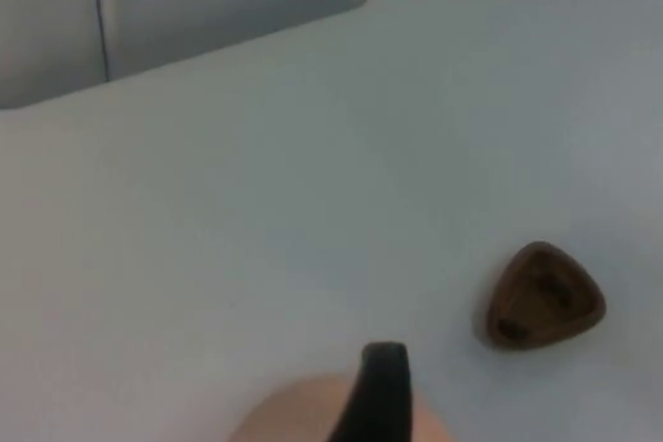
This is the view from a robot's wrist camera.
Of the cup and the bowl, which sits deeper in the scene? cup
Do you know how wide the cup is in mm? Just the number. 65
